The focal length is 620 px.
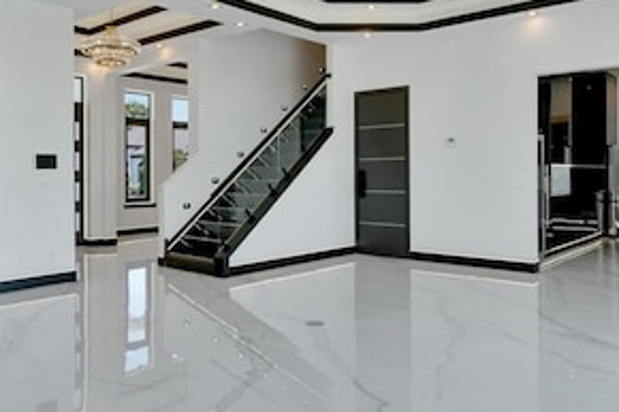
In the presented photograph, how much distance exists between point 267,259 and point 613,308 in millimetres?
4200

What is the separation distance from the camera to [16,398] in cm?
370

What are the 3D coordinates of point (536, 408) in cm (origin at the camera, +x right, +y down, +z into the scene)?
(128, 114, 369)

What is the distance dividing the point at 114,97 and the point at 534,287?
8.06m

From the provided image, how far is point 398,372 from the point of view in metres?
4.27

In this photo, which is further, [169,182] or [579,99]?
[579,99]

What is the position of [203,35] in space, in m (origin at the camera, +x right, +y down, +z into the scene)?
(-1.67, -2.69, 9.48)

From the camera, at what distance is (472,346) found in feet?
16.1

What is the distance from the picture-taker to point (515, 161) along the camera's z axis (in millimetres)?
8348

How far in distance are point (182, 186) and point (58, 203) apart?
2.42m

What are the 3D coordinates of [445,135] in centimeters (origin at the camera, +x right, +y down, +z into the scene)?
(190, -102, 891)

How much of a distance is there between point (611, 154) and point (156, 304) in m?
9.05

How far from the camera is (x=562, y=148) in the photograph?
447 inches

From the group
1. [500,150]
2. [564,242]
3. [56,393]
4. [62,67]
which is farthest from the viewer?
[564,242]

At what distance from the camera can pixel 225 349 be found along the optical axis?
480 cm

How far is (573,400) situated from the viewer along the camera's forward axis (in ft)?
12.6

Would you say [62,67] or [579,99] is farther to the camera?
[579,99]

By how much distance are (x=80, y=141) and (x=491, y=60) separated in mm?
7278

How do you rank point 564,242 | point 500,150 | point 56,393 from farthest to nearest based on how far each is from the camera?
point 564,242, point 500,150, point 56,393

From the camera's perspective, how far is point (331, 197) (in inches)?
376

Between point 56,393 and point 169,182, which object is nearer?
point 56,393

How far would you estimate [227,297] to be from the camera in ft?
21.9

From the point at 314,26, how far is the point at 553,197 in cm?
485
